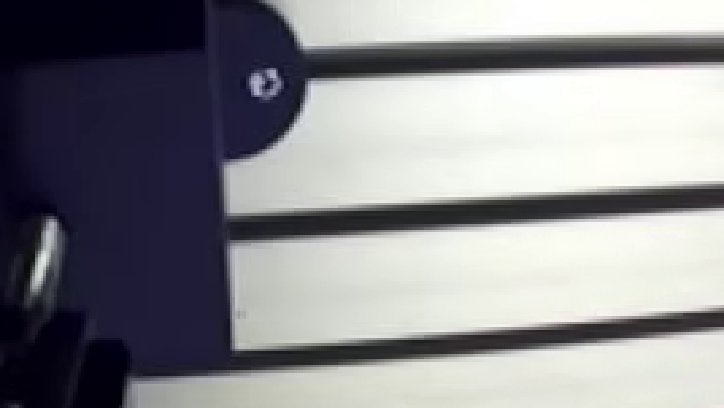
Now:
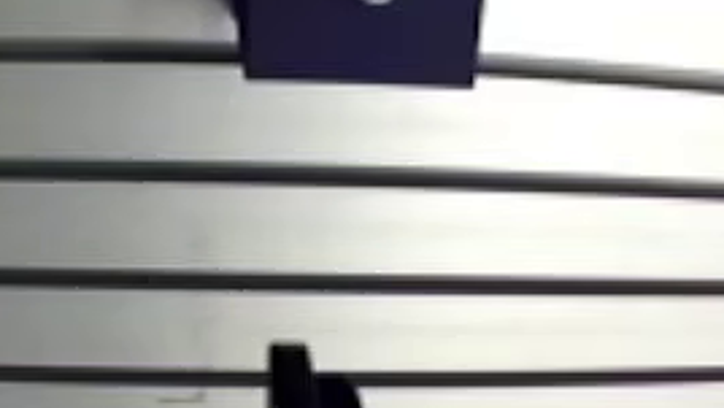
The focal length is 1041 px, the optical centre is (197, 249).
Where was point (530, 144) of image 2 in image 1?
[393, 306]
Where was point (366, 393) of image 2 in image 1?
out of view
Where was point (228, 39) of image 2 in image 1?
out of view
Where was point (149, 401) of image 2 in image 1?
out of view
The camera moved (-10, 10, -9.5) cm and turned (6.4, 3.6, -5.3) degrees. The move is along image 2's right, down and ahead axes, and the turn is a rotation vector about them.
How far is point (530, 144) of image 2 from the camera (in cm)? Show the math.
In image 1: (393, 306)
Lens distortion: too large to triangulate
Depth ~ 40.9 cm
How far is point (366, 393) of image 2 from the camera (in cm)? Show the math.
In image 1: out of view, so can't triangulate
Depth ~ 46.7 cm
